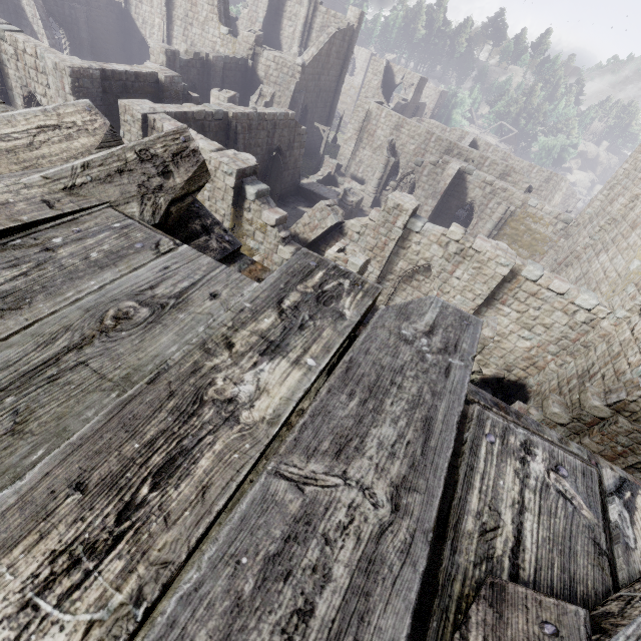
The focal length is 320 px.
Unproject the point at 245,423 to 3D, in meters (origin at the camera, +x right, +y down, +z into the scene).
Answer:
(-0.28, 0.38, 1.19)

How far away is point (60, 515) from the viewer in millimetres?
912

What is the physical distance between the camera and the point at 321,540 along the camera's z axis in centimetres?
94

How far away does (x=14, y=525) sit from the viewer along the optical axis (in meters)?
0.88

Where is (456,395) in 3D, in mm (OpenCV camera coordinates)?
(622, 342, 1468)

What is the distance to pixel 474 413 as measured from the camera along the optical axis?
1.45 meters

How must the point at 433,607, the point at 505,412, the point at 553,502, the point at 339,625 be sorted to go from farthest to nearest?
the point at 505,412
the point at 553,502
the point at 433,607
the point at 339,625

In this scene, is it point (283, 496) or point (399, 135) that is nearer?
point (283, 496)

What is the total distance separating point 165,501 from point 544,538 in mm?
1287

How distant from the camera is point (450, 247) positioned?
14.1 m

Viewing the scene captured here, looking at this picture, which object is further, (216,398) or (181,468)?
(216,398)

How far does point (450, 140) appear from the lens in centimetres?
2733

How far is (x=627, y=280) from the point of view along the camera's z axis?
13.4 m

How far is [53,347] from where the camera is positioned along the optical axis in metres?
1.29

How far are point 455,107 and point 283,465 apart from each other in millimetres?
78871

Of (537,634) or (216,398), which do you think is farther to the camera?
(216,398)

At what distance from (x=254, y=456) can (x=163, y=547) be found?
342 millimetres

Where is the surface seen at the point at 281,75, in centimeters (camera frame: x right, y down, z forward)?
(-338, -2147, 2809)

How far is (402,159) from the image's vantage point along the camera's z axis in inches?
1171

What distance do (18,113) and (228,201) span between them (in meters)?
10.1

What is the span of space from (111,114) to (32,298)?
18.7 m

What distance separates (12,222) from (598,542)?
2.98 metres

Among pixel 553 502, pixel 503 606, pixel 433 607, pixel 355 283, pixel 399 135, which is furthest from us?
pixel 399 135
